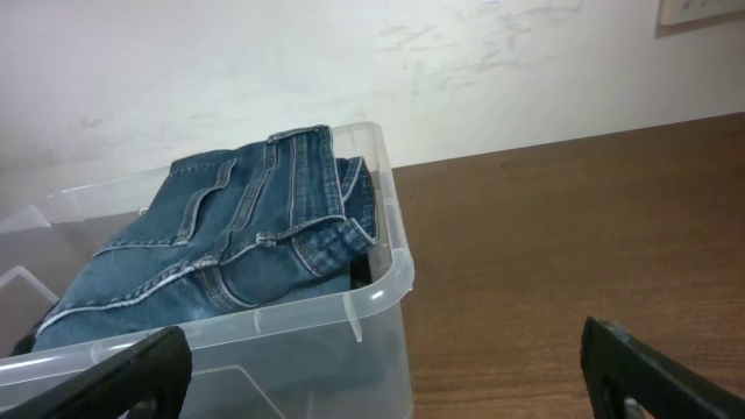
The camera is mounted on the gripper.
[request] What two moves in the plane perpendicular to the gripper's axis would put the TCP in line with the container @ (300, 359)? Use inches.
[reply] left 1.6in / down 4.0in
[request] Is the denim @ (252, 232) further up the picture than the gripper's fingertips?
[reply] yes
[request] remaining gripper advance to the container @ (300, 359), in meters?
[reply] 0.092m
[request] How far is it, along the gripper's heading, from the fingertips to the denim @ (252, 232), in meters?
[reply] 0.152m
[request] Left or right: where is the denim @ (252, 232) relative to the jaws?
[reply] left
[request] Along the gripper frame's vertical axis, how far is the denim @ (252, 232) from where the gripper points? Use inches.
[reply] down 1.9in
